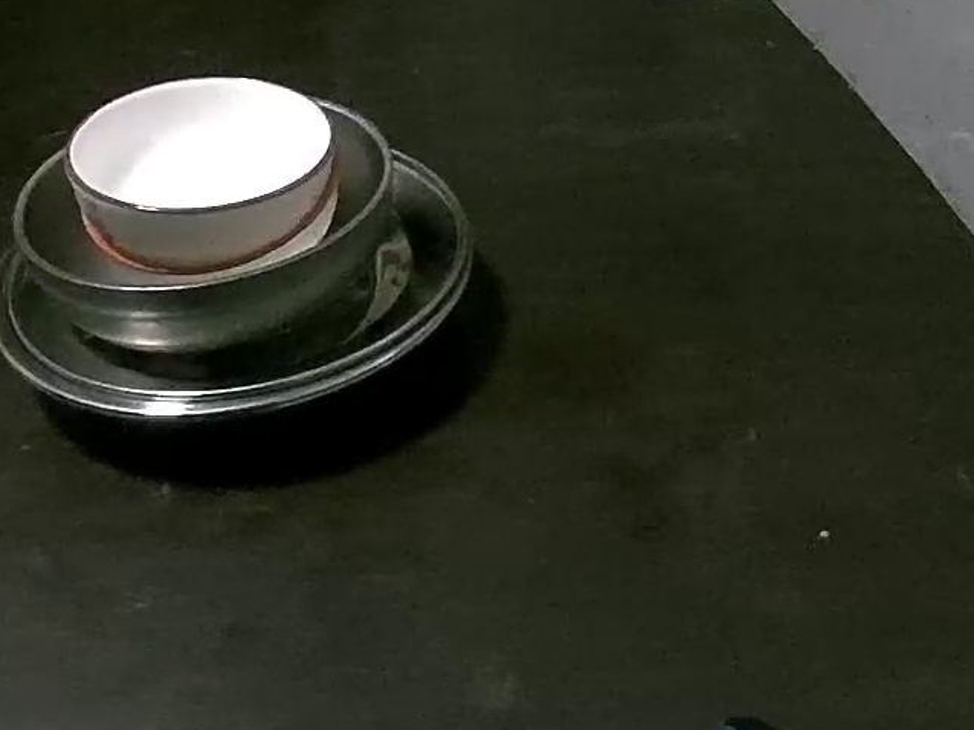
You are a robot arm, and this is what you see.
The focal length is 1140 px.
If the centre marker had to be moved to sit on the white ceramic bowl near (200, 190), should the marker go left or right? Left
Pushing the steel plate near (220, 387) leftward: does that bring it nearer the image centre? No
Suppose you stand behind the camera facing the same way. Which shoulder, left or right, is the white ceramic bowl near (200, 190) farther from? Right
